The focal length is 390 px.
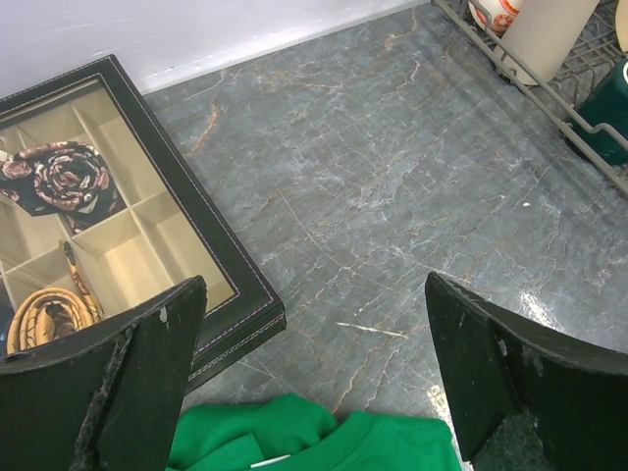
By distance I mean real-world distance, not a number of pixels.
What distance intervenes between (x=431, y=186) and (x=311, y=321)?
0.20 meters

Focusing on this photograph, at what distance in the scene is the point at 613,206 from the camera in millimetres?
434

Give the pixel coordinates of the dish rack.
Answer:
(549,98)

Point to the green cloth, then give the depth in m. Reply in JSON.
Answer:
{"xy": [324, 436], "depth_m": 0.302}

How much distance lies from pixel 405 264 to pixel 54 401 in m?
0.36

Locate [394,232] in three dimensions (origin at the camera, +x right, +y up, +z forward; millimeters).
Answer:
(81, 5, 413)

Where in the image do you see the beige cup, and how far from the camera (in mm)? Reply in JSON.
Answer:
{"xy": [545, 33], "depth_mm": 448}

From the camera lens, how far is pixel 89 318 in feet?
0.96

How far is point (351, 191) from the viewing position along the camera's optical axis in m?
0.43

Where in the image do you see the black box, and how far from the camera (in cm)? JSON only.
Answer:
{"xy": [240, 288], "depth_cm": 30.0}

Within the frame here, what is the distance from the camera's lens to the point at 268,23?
519mm

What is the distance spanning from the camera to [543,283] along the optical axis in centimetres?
39.1

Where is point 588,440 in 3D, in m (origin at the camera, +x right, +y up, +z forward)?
(0.044, -0.034, 0.063)

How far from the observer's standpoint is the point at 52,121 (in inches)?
15.85

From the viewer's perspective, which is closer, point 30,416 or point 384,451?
point 30,416

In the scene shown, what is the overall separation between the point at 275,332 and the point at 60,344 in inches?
10.82

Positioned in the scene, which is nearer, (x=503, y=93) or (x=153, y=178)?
(x=153, y=178)

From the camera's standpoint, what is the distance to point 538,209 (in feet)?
1.41

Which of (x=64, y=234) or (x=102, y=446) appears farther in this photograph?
(x=64, y=234)

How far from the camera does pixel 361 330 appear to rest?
0.37 m

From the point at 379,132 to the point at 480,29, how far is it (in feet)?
0.81
